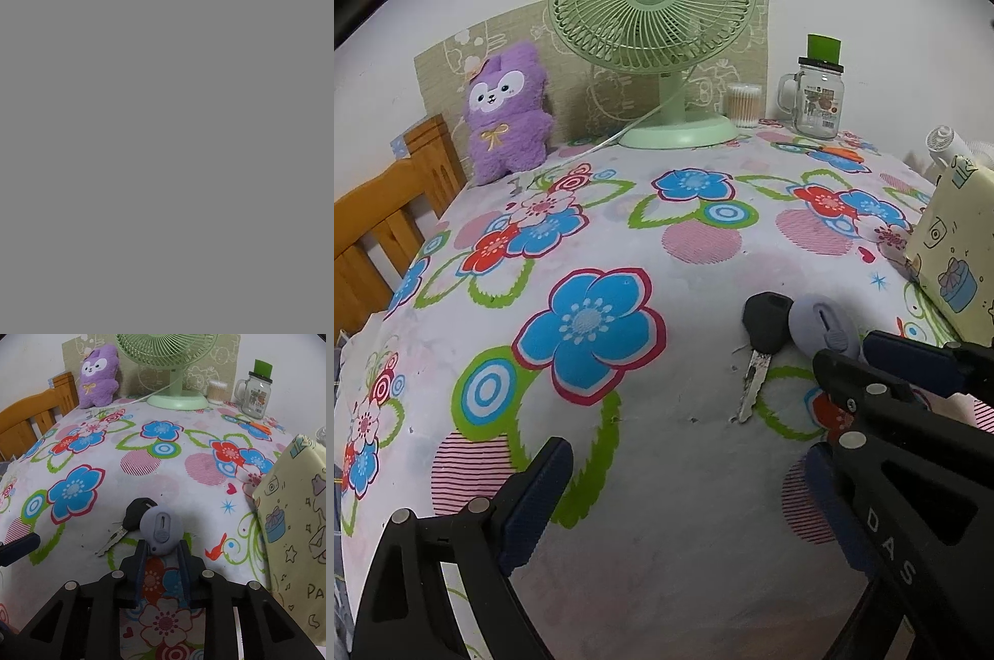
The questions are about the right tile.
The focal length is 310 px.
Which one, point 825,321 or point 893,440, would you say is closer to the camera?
point 893,440

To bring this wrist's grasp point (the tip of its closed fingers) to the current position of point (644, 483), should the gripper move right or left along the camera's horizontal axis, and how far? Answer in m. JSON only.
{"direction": "left", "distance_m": 0.018}

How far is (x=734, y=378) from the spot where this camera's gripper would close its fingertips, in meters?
0.033

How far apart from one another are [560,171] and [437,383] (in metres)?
0.291

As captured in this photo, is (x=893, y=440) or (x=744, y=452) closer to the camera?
(x=893, y=440)

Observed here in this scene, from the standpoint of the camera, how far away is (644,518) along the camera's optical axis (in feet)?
0.333

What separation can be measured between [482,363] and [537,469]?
0.100 meters

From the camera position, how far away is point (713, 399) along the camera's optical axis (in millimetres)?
131

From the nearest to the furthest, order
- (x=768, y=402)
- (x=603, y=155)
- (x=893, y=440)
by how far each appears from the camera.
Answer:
1. (x=893, y=440)
2. (x=768, y=402)
3. (x=603, y=155)

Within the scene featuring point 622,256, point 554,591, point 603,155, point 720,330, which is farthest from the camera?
point 603,155

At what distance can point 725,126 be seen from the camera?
0.364m

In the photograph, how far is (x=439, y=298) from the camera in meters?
0.206

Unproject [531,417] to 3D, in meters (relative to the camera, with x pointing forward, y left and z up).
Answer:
(0.134, 0.063, -0.039)

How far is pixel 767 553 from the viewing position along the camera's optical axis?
0.087 m

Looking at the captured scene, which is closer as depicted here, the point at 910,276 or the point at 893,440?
the point at 893,440

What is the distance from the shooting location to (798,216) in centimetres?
22.0

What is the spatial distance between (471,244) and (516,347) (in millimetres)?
167

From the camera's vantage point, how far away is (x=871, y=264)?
0.179m

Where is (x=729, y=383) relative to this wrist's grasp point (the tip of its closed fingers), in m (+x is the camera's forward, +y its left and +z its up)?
(0.007, -0.019, 0.021)

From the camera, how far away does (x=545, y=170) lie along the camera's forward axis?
353 mm

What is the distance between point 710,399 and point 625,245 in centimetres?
12.7

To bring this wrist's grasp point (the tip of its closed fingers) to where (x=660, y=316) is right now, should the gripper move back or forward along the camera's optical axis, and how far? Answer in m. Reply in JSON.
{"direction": "forward", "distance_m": 0.037}

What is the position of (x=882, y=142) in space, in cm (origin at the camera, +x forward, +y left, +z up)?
(51.7, -51.3, 47.5)

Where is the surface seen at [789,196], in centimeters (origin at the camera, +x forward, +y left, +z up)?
(24.3, -10.8, 12.1)

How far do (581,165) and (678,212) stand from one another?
0.627 feet

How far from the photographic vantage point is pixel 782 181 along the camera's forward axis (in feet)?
0.874

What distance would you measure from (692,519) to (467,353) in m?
0.155
